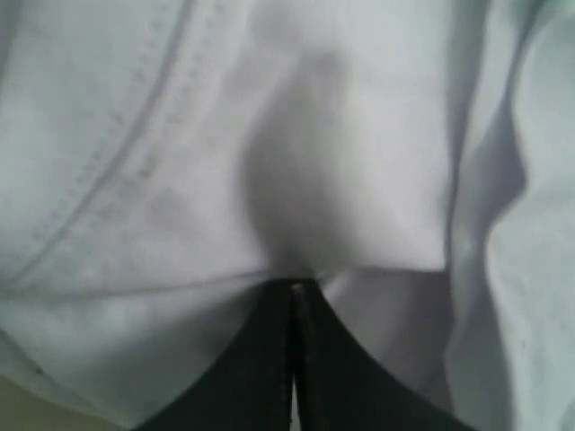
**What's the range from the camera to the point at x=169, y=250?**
around 9.6 centimetres

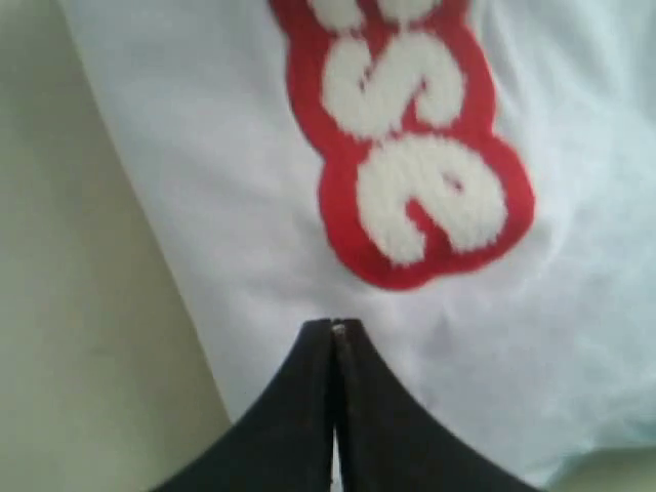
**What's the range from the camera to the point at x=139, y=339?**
around 17.0 centimetres

